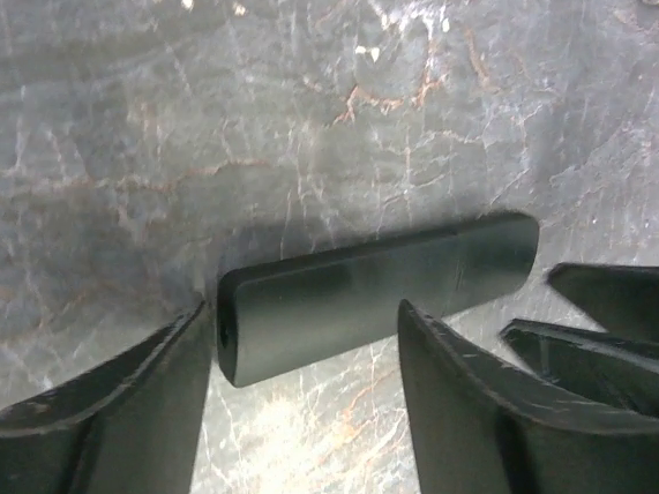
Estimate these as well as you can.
- Work out how far the spot at (239,417) is from the camera's viewpoint. Round it.
- 0.17 meters.
- Work out how far the spot at (541,344) is from the camera's viewpoint. Round it.
- 0.20 meters.
- Work out how far the spot at (109,389) is from the camera's viewpoint. Round it.
- 0.08 meters.
- Work out how far the spot at (128,90) is from the camera's viewpoint. Round it.
- 0.12 meters.
- Work out how far the spot at (20,21) is from the camera's viewpoint. Round it.
- 0.10 meters.
- Work out how far the spot at (309,17) is from the camera's viewpoint. Round it.
- 0.14 meters.
- Any idea how far the spot at (128,90) is from the spot at (309,17)? Round it.
- 0.05 meters.
- What's the z-distance of the spot at (322,312) from the camera? Round it.
- 0.16 meters.
